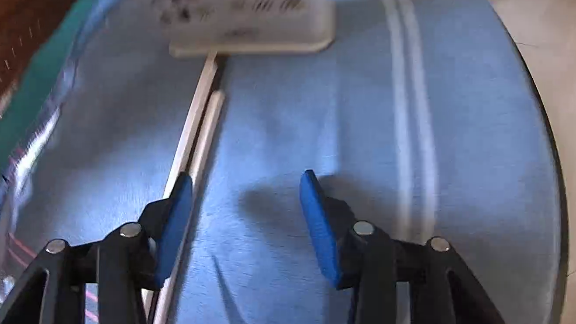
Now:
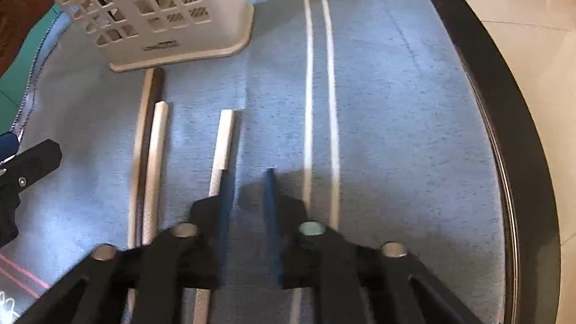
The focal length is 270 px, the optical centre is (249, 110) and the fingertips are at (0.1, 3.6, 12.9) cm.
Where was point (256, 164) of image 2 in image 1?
[346, 169]
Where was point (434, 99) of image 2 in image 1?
[513, 121]
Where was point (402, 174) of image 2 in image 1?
[490, 190]
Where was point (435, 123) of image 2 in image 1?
[515, 143]
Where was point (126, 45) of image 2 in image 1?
[196, 29]
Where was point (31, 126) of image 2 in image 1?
[70, 105]
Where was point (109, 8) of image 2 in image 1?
out of view
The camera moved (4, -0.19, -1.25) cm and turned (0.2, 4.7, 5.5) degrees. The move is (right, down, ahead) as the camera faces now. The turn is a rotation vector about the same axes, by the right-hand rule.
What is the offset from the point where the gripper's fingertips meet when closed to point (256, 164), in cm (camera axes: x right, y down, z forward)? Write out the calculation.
In image 1: (346, 169)
Lens distortion: too large to triangulate
Depth ≈ 14.2 cm
Right of the camera = (x - centre x) · depth / focal length = (256 - 249) · 14.2 / 270 = 0.4 cm
Down from the camera = (y - centre y) · depth / focal length = (164 - 110) · 14.2 / 270 = 2.8 cm
Offset = (right, down, depth) - fingertips = (0.4, 2.8, 14.2) - (0.1, 3.6, 12.9) = (0.3, -0.8, 1.3) cm
Would the fingertips close on that exact spot? maybe
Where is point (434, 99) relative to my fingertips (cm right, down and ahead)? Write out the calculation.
In image 1: (513, 121)
Lens distortion: too large to triangulate
Depth ≈ 12.0 cm
Right of the camera ≈ 10.0 cm
Down from the camera ≈ -0.6 cm
Offset = (right, down, depth) - fingertips = (10.0, -0.6, 12.0) - (0.1, 3.6, 12.9) = (9.9, -4.2, -0.9) cm
Would the fingertips close on that exact spot? no
